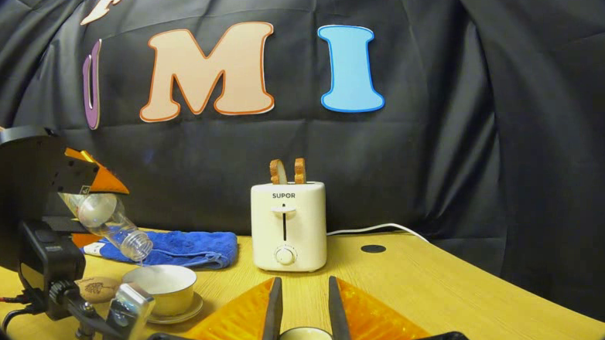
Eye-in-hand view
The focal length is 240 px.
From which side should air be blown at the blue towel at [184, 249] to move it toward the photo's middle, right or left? Left.
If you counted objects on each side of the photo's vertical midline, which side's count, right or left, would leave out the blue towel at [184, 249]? Right.
